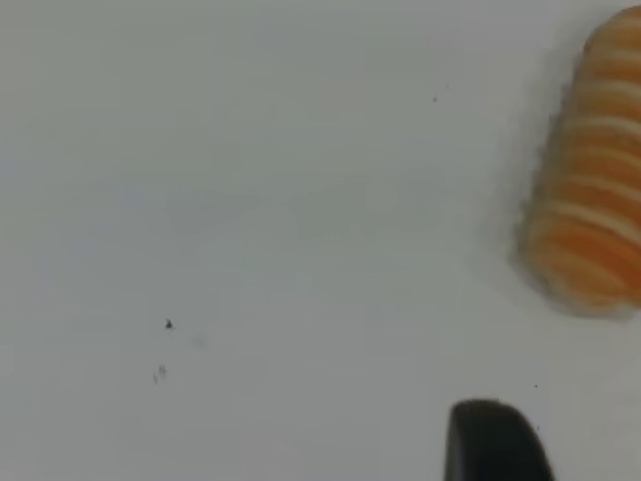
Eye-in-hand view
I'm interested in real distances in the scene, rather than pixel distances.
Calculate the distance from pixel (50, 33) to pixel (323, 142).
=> approximately 14.3cm
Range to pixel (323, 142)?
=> approximately 53.6cm
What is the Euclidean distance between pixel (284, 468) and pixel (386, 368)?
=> approximately 6.0cm
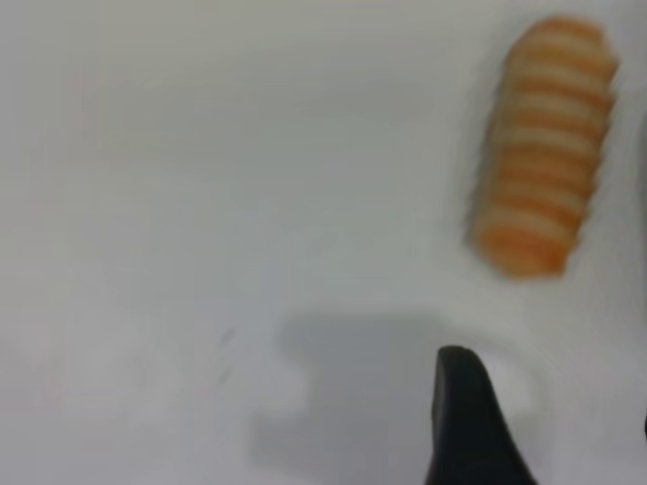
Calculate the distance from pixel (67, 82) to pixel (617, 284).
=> approximately 37.6cm
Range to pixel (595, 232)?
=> approximately 36.8cm
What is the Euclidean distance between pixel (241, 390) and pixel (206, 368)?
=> approximately 2.6cm
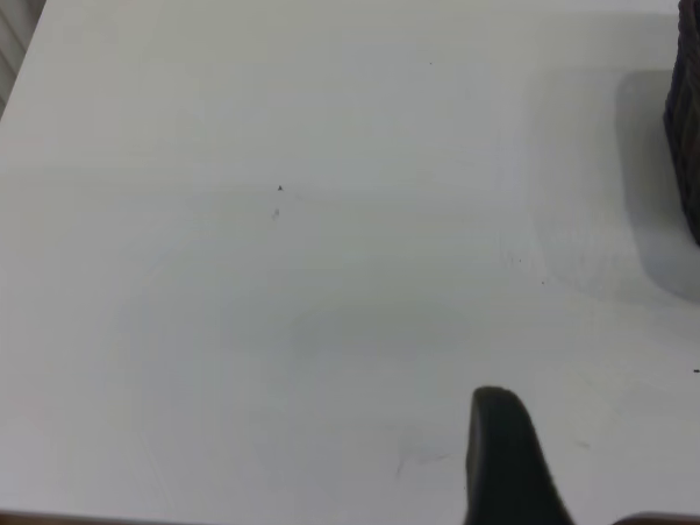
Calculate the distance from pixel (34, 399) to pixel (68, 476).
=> approximately 5.4cm
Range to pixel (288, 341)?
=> approximately 45.2cm
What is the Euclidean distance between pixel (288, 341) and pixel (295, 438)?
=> approximately 6.2cm
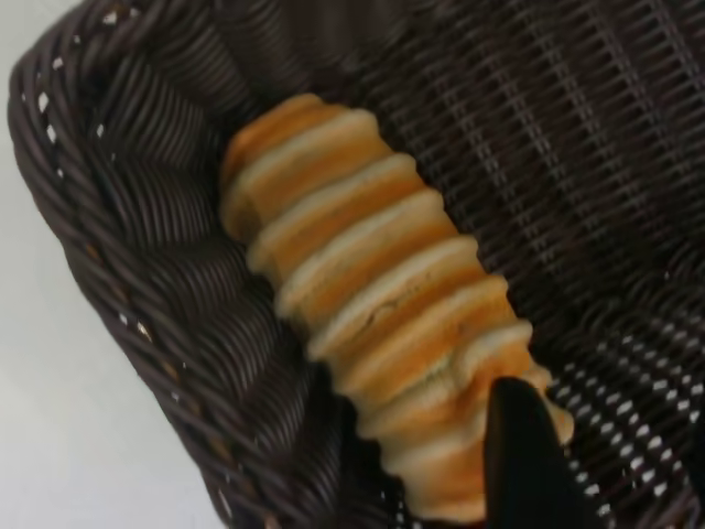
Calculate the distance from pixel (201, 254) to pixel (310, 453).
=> approximately 6.7cm
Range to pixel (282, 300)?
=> approximately 20.7cm
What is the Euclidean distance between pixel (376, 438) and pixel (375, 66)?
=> approximately 14.8cm
